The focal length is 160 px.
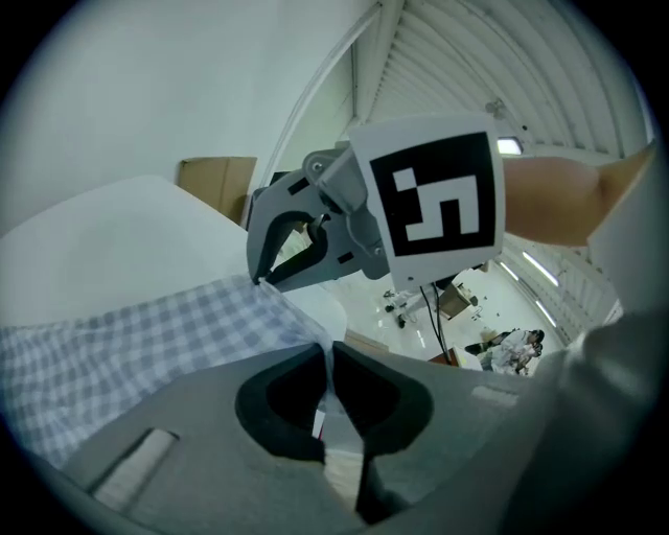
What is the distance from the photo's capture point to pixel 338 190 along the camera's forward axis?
0.294 feet

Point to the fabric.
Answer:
[137,346]

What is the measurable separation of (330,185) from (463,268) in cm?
9.8

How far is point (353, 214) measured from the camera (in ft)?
0.353

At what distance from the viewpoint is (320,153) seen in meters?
0.099

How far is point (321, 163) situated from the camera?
100mm

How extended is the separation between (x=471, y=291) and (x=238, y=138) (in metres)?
4.580

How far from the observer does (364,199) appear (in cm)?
9.1

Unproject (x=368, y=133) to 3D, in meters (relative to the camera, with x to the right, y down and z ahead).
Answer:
(0.019, -0.070, 0.067)

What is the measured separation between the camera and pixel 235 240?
260mm

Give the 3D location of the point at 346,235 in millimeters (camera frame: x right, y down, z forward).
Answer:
(11, -25, 127)

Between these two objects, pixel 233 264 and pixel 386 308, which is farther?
pixel 386 308

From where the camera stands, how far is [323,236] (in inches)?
5.17

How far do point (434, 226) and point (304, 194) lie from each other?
0.095 m

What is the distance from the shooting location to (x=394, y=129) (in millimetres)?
61

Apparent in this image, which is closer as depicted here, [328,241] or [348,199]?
[348,199]

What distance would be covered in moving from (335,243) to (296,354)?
0.089 meters

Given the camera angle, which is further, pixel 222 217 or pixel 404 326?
pixel 404 326
